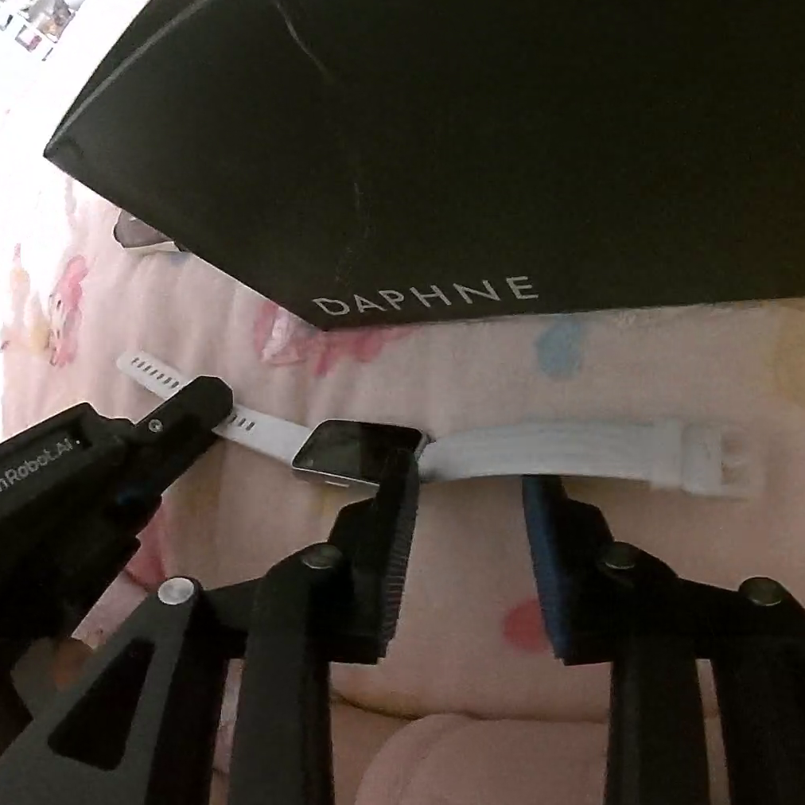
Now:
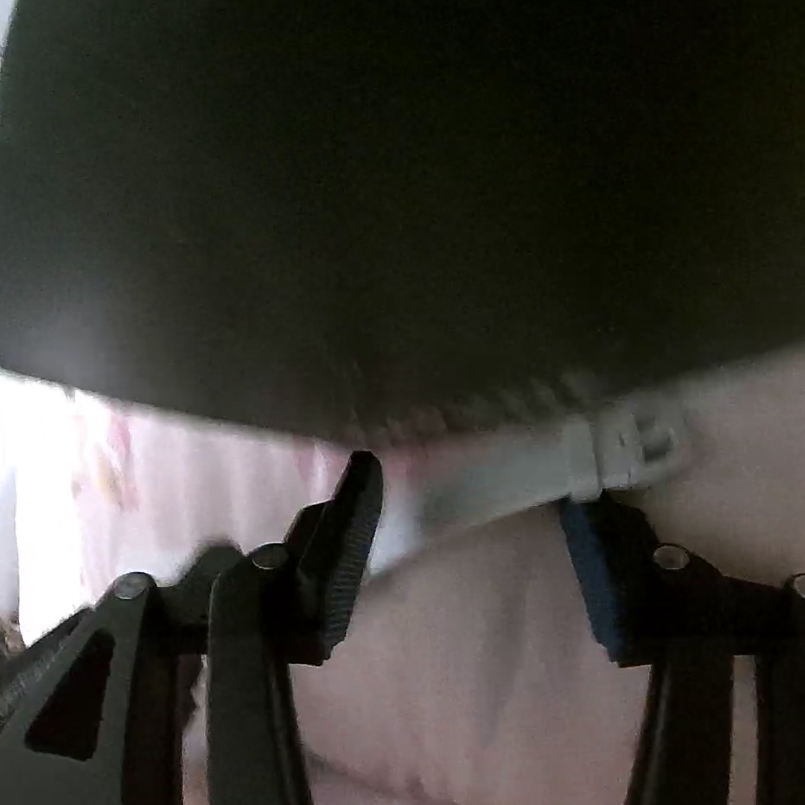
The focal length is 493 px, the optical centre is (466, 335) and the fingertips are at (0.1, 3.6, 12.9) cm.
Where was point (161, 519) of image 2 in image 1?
[98, 375]
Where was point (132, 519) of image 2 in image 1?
[64, 374]
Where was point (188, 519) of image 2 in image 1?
[127, 376]
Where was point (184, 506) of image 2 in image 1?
[126, 363]
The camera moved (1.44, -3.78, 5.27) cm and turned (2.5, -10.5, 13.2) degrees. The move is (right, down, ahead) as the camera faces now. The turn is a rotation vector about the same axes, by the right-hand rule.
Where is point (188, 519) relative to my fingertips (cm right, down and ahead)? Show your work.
In image 1: (127, 376)
Lens distortion: too large to triangulate
Estimated depth ≈ 19.4 cm
Right of the camera ≈ -13.2 cm
Down from the camera ≈ 8.7 cm
From the fingertips = (right, down, depth) - fingertips = (-13.2, 8.7, 19.4) - (0.1, 3.6, 12.9) = (-13.3, 5.1, 6.5) cm
Between the fingers? no
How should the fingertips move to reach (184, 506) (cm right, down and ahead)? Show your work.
In image 1: (126, 363)
Lens distortion: too large to triangulate
Estimated depth ≈ 19.7 cm
Right of the camera ≈ -13.5 cm
Down from the camera ≈ 8.1 cm
From the fingertips = (right, down, depth) - fingertips = (-13.5, 8.1, 19.7) - (0.1, 3.6, 12.9) = (-13.6, 4.5, 6.8) cm
Between the fingers? no
